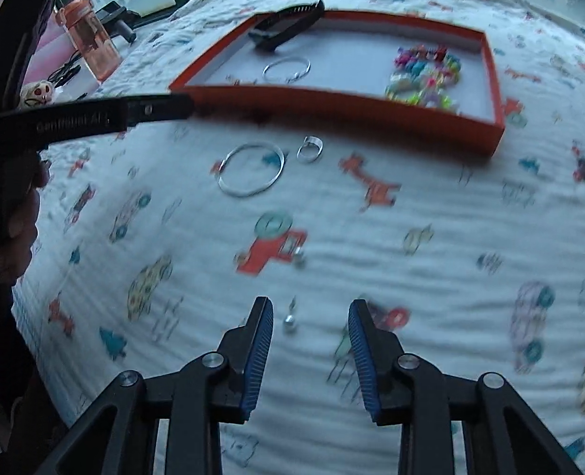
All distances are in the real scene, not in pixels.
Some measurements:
The distance of pixel (181, 349) from pixel (322, 354) is about 8.0 centimeters.
The camera is separated from pixel (181, 349) by 14.9 centimeters.
Pixel (480, 180) appears at a camera distance of 16.0 centimeters.
The camera's distance to pixel (89, 219) comes out to 22.3 centimeters.
